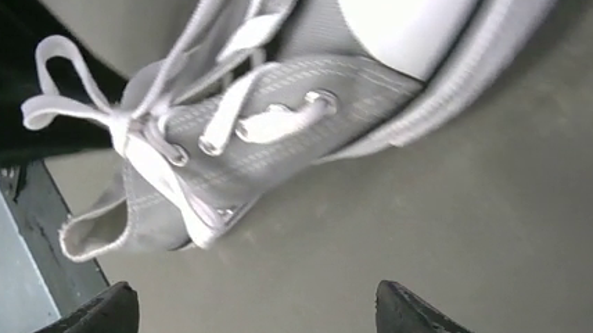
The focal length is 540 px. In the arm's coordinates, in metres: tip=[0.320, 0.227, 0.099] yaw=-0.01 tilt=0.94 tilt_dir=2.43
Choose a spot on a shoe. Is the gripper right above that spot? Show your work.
Shoe: pixel (370, 13)
Where the gripper would land: (420, 224)
Gap right in the picture ≈ 0.006 m (as if seen from straight overhead; perspective puts the point's pixel left of the landing spot)
Gap up in the picture ≈ 0.073 m
Picture right, in the arm's axes = (cos(yaw), sin(yaw)) = (cos(-0.01), sin(-0.01)) = (1.000, -0.010)
Picture up, in the arm's axes = (-sin(yaw), cos(yaw)) = (0.010, 1.000)
Move = gap right × picture right + gap up × picture up = 0.006 × (1.000, -0.010) + 0.073 × (0.010, 1.000) = (0.007, 0.073) m
New position = tip + move = (0.320, 0.227) + (0.007, 0.073) = (0.327, 0.300) m
Distance to move = √(0.007² + 0.073²) = 0.073 m
Lined up (within 0.02 m)? 0.073 ≥ 0.02, so no
